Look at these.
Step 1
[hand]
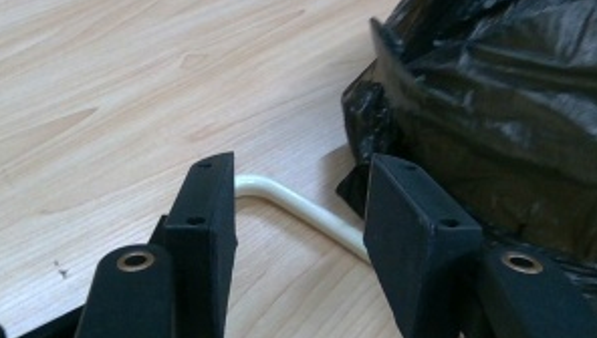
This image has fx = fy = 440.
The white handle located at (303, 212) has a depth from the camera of 22.9cm.
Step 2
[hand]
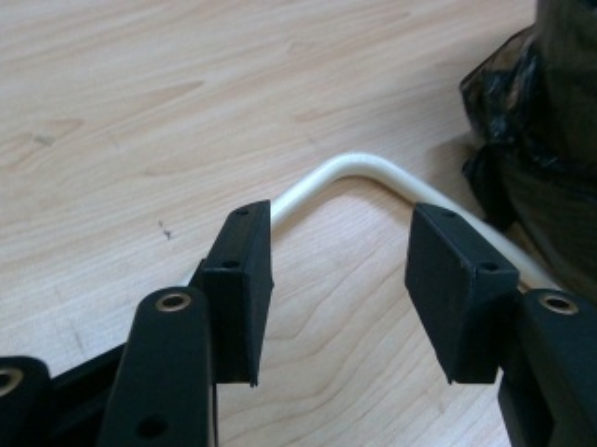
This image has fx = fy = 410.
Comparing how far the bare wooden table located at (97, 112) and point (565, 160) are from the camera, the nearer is point (565, 160).
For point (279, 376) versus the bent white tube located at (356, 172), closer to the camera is point (279, 376).
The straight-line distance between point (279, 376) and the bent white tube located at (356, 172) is 10.8cm.
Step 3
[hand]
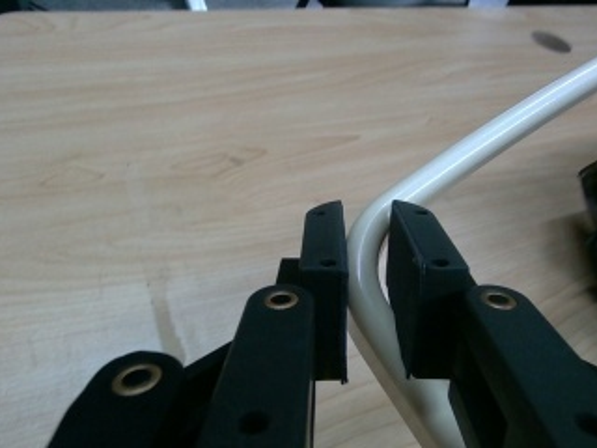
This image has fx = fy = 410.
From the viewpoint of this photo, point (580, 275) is 24.2cm away.
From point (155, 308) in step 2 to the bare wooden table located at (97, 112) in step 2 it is 19.5cm.
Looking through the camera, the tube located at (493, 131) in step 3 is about 11.3cm away.
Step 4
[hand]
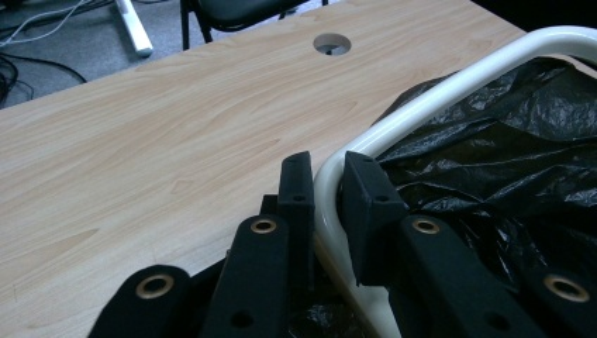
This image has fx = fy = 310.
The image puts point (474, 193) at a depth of 10.6cm.
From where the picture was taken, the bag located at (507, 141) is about 11.7cm away.
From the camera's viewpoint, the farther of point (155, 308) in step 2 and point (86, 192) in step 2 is point (86, 192) in step 2.
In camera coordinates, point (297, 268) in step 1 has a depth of 22.4cm.
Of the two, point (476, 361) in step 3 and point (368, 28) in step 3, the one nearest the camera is point (476, 361) in step 3.
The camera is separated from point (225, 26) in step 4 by 76.1cm.
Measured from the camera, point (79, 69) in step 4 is 129.5cm away.
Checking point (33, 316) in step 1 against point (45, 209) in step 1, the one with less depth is point (33, 316) in step 1.
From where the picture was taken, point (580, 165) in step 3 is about 31.3cm away.
